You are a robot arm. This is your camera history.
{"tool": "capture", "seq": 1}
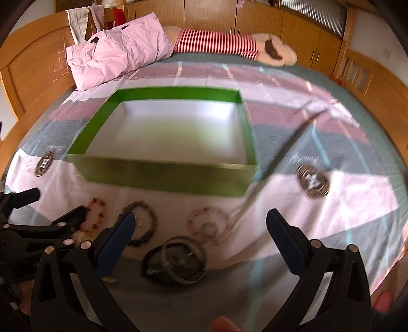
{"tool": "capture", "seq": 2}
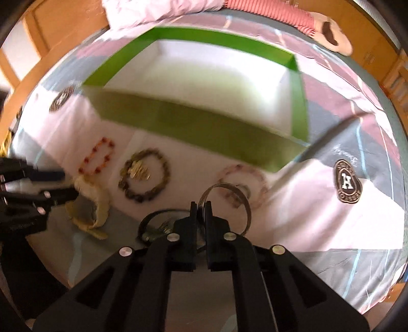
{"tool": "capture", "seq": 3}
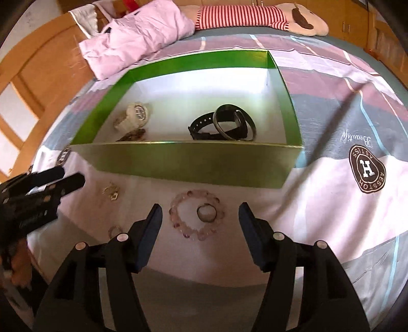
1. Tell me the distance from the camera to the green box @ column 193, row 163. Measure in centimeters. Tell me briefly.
Roughly 14.0 centimetres.
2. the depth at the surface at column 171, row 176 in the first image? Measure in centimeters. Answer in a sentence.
That's 19.5 centimetres.
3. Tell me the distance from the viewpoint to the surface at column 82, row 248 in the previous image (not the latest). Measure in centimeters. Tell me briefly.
Roughly 13.7 centimetres.
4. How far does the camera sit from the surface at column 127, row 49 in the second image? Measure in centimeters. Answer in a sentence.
Its depth is about 18.8 centimetres.
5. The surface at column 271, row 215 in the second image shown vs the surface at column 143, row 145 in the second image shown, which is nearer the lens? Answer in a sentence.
Pretty sure it's the surface at column 271, row 215 in the second image shown.
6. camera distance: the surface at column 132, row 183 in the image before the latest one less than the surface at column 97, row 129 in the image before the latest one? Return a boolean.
True
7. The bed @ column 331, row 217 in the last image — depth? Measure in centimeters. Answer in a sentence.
It's about 11.9 centimetres away.
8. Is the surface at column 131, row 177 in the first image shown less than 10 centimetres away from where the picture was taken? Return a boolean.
False
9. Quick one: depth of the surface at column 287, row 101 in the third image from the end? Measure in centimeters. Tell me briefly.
43.2 centimetres from the camera.
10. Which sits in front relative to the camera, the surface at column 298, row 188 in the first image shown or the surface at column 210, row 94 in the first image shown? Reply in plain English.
Going with the surface at column 298, row 188 in the first image shown.
